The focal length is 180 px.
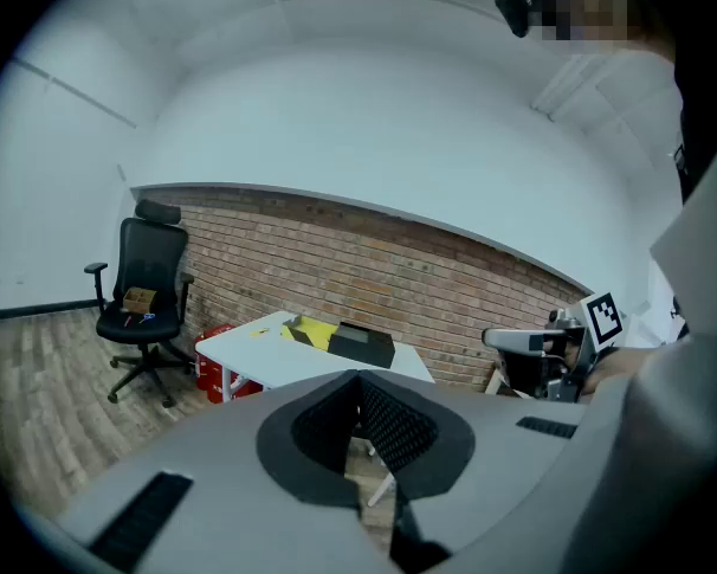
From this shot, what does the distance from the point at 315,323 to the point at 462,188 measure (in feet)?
3.349

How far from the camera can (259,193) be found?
38.36 inches

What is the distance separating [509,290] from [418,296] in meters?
0.615

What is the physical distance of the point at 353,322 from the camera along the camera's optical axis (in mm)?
987

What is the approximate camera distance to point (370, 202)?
81.3cm

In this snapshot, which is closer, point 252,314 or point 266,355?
point 266,355

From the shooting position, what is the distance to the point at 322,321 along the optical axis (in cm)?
99.5

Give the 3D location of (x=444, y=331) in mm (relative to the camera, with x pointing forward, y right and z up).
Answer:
(964, 496, -261)

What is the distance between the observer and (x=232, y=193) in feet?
3.225

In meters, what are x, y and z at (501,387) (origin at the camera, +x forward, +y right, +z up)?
(0.906, 0.938, -0.663)

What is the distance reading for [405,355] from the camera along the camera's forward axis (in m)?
0.812

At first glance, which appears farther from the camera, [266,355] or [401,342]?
[401,342]

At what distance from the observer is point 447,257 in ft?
3.097

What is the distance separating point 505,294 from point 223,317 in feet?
6.058

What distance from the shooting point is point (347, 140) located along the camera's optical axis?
2.594 feet

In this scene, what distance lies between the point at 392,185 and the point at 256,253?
87.3 centimetres

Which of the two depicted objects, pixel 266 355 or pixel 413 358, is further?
pixel 413 358

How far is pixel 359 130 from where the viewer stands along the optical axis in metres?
0.782

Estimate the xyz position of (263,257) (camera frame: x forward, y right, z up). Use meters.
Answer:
(0.997, -0.577, 0.180)

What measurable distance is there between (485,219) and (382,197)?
0.552m

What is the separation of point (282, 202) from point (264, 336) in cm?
79.0
